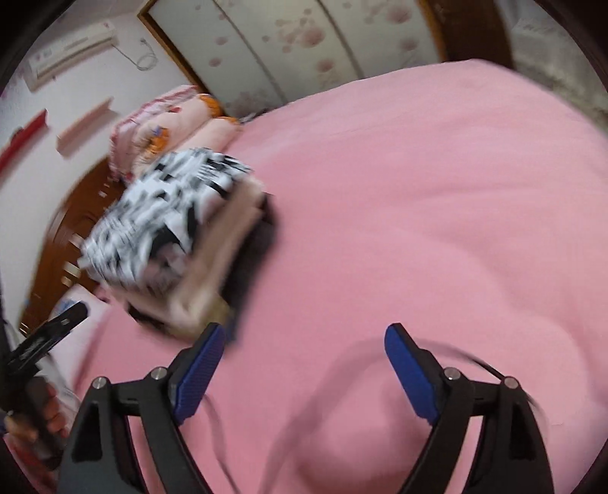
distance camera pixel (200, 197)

24.2 cm

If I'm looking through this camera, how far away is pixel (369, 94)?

78.1 cm

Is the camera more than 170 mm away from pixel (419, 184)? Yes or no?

yes

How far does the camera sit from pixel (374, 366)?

19.5 cm

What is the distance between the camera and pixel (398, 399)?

16.4 cm

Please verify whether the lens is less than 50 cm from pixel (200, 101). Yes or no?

no

